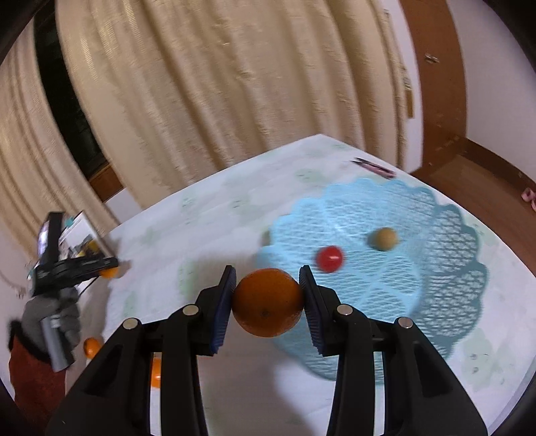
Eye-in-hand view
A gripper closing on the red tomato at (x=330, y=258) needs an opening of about 3 cm.
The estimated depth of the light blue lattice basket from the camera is 15 cm.
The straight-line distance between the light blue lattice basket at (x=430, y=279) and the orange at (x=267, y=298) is 18 cm.
